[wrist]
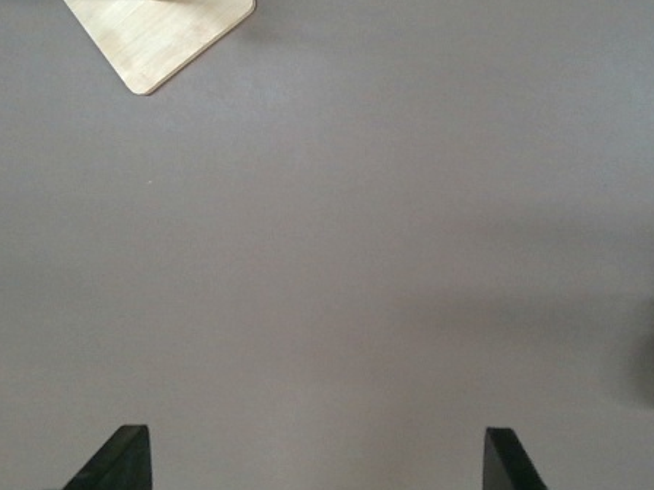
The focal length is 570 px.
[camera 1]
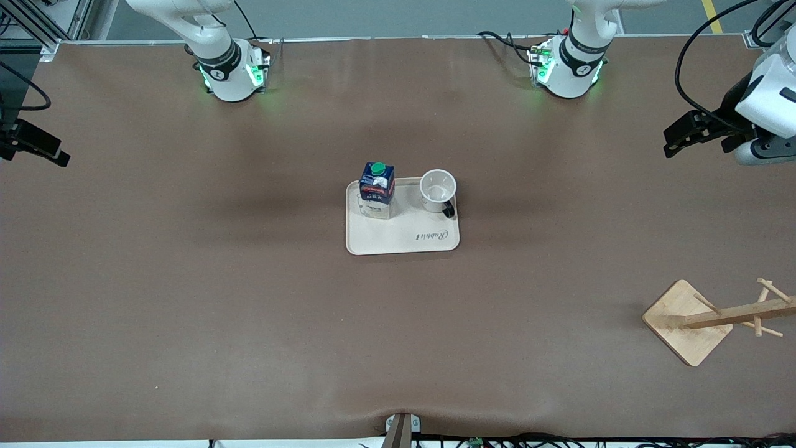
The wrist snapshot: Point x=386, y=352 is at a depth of 62.8 cm.
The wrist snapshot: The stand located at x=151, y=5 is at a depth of 58.4 cm.
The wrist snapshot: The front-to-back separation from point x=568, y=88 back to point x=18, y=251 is 9.0 cm.
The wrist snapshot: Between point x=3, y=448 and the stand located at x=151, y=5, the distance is 54.8 cm.
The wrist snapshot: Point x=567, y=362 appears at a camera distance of 61.0 cm.
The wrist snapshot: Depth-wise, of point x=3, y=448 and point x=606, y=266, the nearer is point x=606, y=266.
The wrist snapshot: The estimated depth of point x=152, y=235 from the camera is 63.3 cm.
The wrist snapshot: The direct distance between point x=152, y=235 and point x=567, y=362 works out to 47.8 cm.
